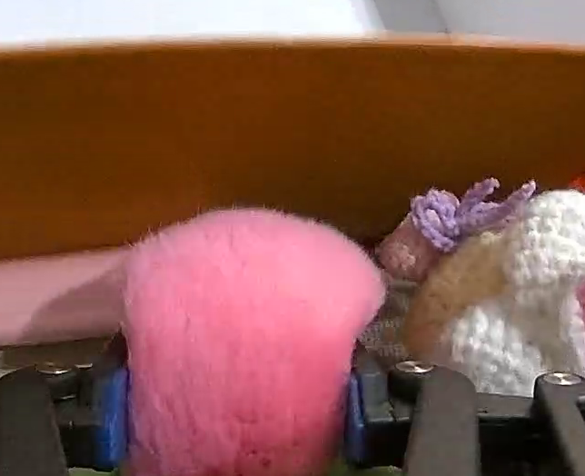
Question: Is the gap between the camera and point (304, 337) smaller than 6.8 cm? Reply YES or NO.
Answer: NO

Question: Point to a pink pompom.
Answer: (243, 352)

